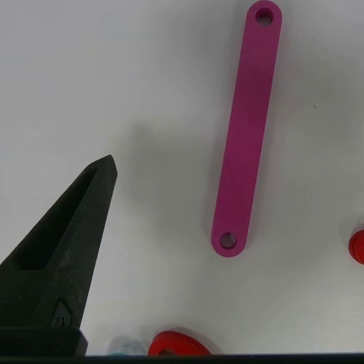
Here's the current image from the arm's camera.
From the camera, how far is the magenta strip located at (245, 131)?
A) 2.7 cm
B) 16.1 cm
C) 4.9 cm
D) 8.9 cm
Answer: B
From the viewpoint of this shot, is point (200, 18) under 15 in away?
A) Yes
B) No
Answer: A
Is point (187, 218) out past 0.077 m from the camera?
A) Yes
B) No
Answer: A
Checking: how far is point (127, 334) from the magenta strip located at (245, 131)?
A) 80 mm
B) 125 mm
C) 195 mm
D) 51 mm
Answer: B
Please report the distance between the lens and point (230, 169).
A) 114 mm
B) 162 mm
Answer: B
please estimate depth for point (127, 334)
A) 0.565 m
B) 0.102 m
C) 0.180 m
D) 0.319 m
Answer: C
